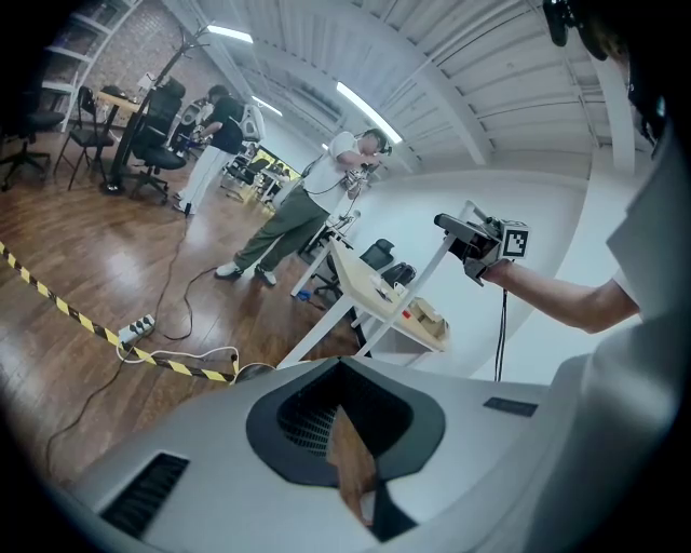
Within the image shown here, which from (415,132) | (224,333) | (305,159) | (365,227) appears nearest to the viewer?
(224,333)

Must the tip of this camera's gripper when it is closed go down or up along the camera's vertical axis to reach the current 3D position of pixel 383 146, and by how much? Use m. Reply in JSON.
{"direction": "up", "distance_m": 1.057}

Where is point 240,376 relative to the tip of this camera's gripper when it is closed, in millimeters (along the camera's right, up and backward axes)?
(-391, -350, -388)

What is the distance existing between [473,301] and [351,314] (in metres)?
1.572

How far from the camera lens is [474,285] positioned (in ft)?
3.702

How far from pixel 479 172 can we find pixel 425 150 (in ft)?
4.750

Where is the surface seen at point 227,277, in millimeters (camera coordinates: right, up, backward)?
(-957, -52, -1210)

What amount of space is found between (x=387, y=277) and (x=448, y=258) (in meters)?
0.685

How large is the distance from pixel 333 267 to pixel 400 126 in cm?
295.9

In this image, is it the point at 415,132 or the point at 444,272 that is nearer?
the point at 444,272

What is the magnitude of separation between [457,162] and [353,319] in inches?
115.29

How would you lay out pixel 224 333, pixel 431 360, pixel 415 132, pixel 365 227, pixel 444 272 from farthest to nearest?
1. pixel 365 227
2. pixel 415 132
3. pixel 444 272
4. pixel 431 360
5. pixel 224 333

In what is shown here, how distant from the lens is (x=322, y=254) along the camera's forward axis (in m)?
1.568

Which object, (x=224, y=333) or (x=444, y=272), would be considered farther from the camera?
(x=444, y=272)

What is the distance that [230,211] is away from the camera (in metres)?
2.206

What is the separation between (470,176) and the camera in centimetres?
170.3

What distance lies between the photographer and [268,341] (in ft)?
3.388

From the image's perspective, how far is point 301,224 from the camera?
4.325 ft

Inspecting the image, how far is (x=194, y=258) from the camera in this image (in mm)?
1066

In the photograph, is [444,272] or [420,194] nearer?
[444,272]

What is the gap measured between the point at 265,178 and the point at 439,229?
4667 mm

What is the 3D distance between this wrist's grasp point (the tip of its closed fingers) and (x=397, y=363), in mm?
1525

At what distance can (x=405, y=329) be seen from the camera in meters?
0.871

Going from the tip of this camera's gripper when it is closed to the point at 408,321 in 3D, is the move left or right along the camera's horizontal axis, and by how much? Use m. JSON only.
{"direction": "right", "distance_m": 0.421}

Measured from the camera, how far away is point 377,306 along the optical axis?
756 mm

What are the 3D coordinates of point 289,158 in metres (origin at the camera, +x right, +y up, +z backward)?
(-1.644, 3.650, -4.519)

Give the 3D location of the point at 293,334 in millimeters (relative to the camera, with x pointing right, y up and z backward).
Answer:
(-393, -523, -1262)
